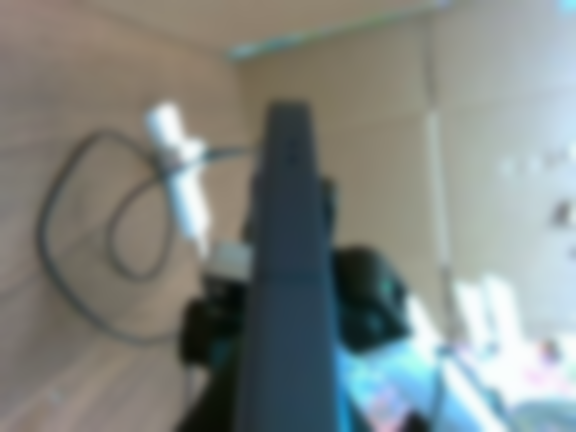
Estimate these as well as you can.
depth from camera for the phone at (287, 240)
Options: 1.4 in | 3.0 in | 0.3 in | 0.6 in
3.0 in
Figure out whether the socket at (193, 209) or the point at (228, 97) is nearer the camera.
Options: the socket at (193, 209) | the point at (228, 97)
the socket at (193, 209)
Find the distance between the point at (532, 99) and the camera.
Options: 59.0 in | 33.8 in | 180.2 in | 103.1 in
33.8 in
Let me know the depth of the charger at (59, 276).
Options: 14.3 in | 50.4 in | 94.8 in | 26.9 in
14.3 in
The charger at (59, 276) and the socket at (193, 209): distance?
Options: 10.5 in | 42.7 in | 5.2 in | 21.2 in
10.5 in
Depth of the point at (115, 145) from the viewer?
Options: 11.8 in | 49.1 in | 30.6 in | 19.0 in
19.0 in
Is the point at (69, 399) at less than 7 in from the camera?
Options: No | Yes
No
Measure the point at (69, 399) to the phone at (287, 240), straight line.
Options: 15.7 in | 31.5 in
15.7 in
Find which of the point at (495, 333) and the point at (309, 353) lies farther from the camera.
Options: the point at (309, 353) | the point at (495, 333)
the point at (495, 333)
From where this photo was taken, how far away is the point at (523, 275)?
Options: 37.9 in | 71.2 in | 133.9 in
37.9 in
